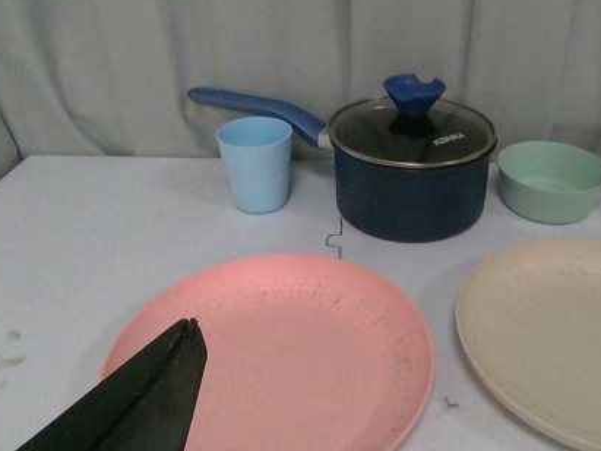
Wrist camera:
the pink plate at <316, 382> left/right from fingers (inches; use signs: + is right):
-2.0
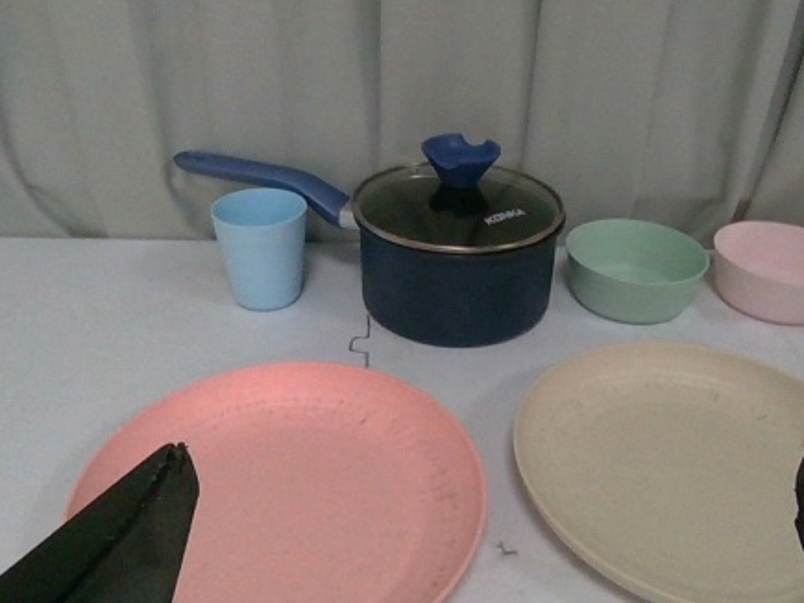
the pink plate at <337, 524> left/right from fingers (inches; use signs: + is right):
-2.0
